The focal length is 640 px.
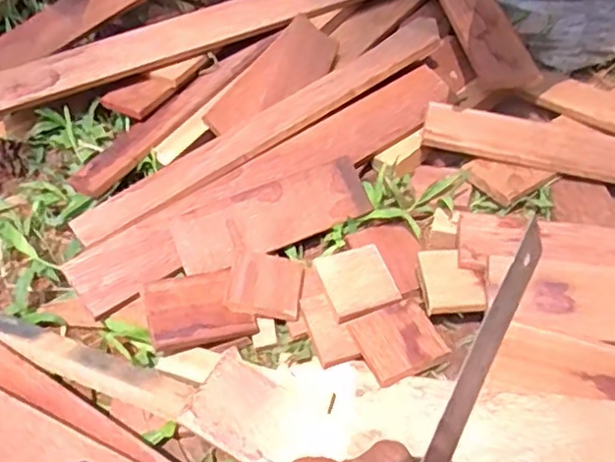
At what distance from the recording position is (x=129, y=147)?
73.0cm

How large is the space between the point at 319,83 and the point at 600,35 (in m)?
0.36

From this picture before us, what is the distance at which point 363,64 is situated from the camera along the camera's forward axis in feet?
2.54

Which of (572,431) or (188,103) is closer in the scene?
(572,431)

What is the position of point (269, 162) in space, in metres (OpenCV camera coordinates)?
(-0.039, -0.071, 0.671)

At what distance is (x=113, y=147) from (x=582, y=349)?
54.5cm

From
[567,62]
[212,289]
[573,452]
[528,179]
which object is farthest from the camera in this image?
[567,62]

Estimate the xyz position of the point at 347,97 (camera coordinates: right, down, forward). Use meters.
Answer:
(0.045, -0.150, 0.724)

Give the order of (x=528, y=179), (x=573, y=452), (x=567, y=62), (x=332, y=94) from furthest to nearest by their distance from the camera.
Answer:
(x=567, y=62), (x=332, y=94), (x=528, y=179), (x=573, y=452)

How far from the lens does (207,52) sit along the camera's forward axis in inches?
31.91

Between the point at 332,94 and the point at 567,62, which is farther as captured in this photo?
the point at 567,62

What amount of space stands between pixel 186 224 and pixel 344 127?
0.21 meters

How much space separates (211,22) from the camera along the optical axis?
81.9 cm

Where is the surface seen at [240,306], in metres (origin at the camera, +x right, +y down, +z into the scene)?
(-0.059, 0.066, 0.566)

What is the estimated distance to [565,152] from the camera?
0.68 metres

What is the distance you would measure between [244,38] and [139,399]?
0.49 metres

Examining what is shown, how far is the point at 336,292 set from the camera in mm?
573

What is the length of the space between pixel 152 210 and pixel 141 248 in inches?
1.80

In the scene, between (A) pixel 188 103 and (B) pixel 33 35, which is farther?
(B) pixel 33 35

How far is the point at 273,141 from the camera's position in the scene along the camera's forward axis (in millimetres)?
687

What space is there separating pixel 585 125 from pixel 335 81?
28.4 cm

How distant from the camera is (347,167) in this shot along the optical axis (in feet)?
2.19

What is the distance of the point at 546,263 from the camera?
0.55 meters
